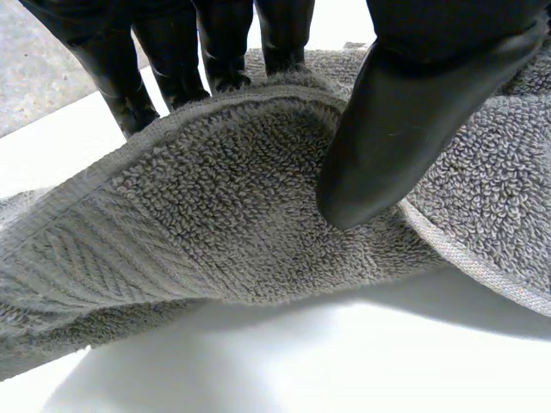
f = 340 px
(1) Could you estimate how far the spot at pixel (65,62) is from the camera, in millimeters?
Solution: 554 mm
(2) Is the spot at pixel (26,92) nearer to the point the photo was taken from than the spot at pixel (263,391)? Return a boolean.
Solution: false
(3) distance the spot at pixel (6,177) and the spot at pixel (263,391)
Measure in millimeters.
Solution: 419 mm
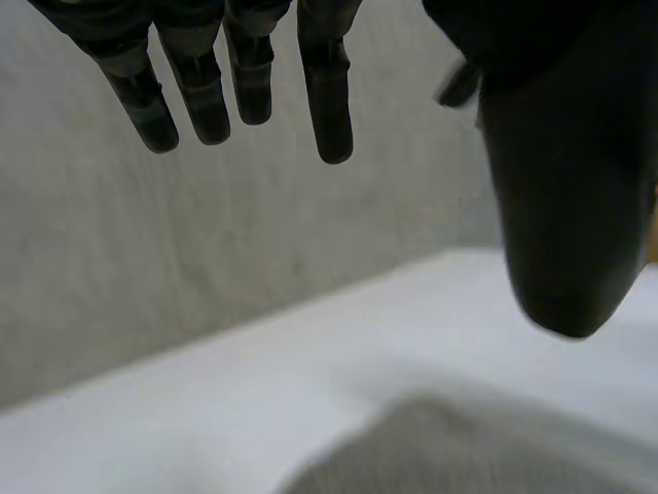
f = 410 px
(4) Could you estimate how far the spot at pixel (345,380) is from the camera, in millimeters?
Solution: 472 mm
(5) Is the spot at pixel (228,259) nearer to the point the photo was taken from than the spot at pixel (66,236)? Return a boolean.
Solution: false
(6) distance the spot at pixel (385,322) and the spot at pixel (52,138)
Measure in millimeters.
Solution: 517 mm
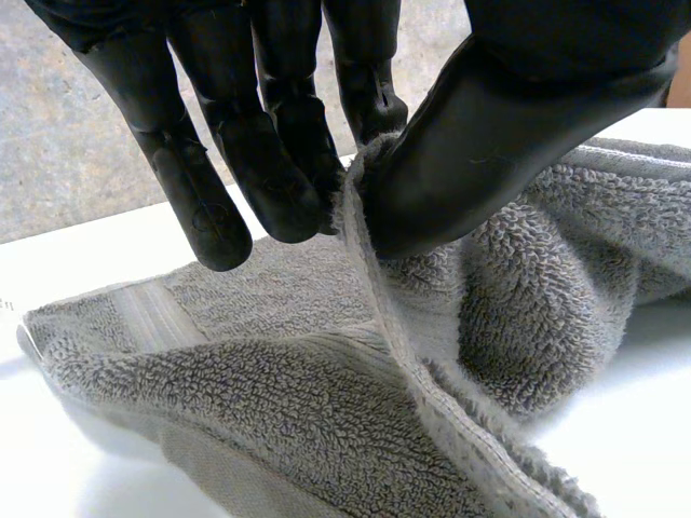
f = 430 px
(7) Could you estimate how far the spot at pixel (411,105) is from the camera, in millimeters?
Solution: 794 mm
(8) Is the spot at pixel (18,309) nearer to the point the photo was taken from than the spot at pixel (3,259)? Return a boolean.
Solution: true
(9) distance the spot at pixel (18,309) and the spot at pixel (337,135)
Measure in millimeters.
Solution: 523 mm
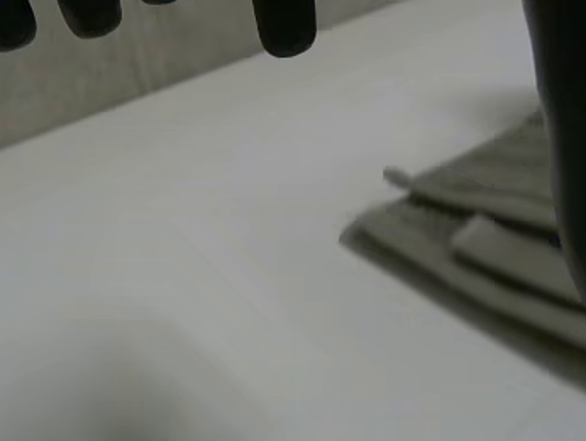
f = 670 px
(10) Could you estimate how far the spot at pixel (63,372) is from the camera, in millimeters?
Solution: 323 mm
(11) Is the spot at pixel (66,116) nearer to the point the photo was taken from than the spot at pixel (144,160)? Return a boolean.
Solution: false
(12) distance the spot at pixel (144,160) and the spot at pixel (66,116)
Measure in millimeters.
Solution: 162 mm
